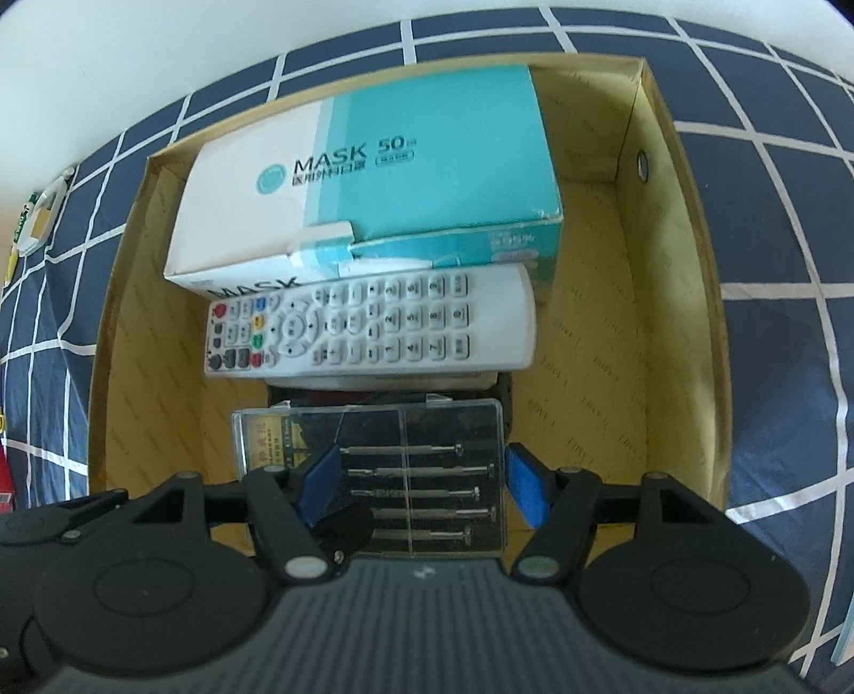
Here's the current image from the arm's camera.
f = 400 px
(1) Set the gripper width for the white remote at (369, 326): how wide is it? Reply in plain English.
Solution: I'd put it at 4.7 cm.
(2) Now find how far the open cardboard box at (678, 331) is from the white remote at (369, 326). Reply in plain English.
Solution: Somewhere around 14.4 cm.
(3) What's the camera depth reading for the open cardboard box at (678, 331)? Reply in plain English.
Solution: I'd estimate 15.5 cm.
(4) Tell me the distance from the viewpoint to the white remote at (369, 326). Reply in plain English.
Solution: Depth: 17.8 cm.
